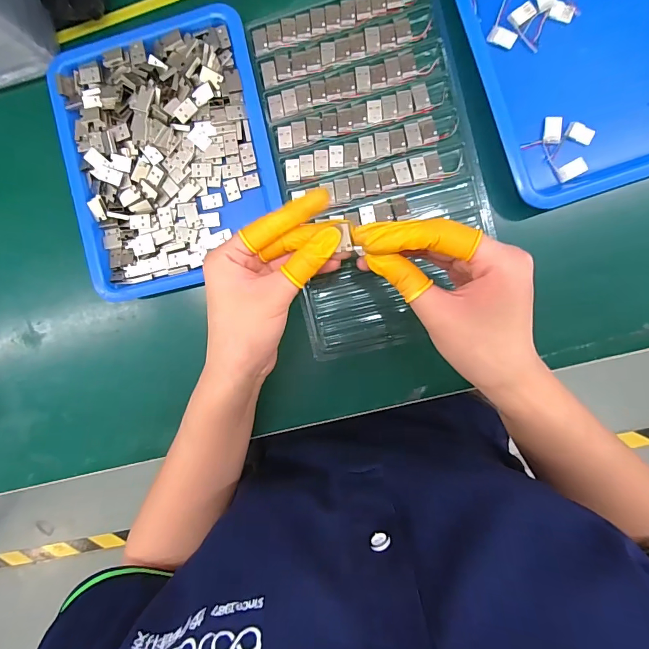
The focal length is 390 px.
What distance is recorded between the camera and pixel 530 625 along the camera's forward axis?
0.586 feet

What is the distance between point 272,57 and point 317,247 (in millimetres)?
197

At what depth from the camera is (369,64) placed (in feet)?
1.023

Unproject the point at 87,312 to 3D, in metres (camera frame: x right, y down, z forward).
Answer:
(-0.226, -0.012, 0.346)

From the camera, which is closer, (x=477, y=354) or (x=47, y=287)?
(x=477, y=354)

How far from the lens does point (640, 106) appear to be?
12.63 inches

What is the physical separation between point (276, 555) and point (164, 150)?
0.306 metres

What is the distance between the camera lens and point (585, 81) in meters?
0.319

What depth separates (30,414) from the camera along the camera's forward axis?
0.353 metres

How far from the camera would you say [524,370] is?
0.238 m

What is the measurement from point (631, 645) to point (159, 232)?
1.185 feet

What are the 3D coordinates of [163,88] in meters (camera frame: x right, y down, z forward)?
(-0.133, -0.195, 0.293)

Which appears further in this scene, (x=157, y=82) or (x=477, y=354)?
(x=157, y=82)

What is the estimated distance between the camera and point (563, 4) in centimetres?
30.5

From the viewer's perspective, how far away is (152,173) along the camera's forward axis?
30.9 cm

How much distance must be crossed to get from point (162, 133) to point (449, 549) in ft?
1.133

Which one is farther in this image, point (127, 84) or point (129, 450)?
point (129, 450)

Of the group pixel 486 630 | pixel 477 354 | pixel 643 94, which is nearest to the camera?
pixel 486 630

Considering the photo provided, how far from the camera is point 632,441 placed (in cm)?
112.1

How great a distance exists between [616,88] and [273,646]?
43.3 cm

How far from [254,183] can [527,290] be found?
0.221 meters

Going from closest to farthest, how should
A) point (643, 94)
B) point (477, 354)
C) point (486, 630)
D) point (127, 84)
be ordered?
point (486, 630), point (477, 354), point (127, 84), point (643, 94)

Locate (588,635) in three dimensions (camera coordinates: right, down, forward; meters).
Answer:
(0.102, 0.122, 0.177)
